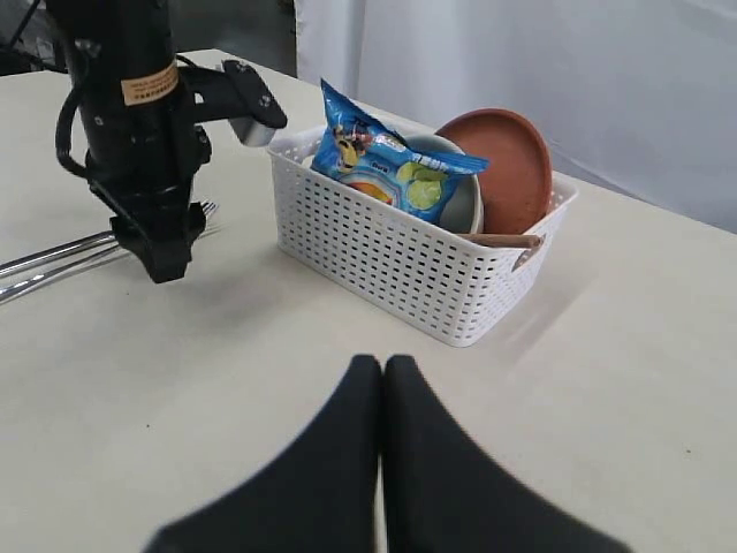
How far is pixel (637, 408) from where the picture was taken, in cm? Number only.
37.9
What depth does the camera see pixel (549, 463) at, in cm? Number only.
33.4
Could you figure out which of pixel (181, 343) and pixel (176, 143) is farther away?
pixel (181, 343)
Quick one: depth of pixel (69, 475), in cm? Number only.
29.9
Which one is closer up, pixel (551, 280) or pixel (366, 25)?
pixel (551, 280)
